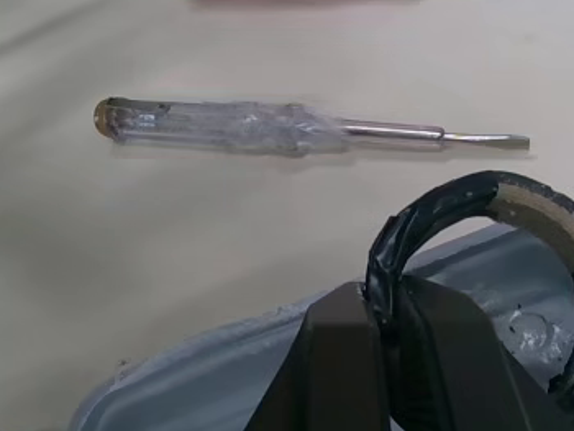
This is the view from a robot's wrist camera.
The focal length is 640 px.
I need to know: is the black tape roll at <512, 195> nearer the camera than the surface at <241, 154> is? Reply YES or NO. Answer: YES
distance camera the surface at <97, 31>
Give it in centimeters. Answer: The surface at <97, 31> sits about 27.3 centimeters away.
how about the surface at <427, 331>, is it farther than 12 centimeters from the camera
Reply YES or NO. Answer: NO
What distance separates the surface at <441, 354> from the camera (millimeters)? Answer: Close to 70 millimeters.
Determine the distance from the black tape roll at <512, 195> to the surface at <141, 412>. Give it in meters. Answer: About 0.098 meters.
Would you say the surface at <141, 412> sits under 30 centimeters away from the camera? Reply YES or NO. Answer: YES
